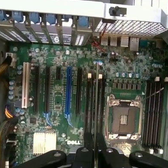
Q1. Depth check: is the surface at (117, 13) in front of the CPU socket seen at (124, 118) from the camera's point of view? Format: JSON
A1. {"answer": true}

Q2. Which has the larger distance to the camera, the surface at (100, 110) or the surface at (96, 10)? Format: JSON
A2. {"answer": "surface at (100, 110)"}

Q3. How far away does the surface at (51, 47) sit from the point where this was shot (millimetres)? Format: JSON
A3. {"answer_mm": 331}

Q4. Next, the distance between the surface at (96, 10) and the surface at (117, 13). Report lengths in millimetres. Format: JSON
A4. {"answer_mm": 23}

Q5. Tell me the depth offset from the surface at (89, 161) to the surface at (73, 25). Report lengths in millimetres. Format: JSON
A5. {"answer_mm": 129}

Q6. Guess how far the surface at (152, 105) is from the lens. Report lengths in millimetres. Format: JSON
A6. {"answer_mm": 350}

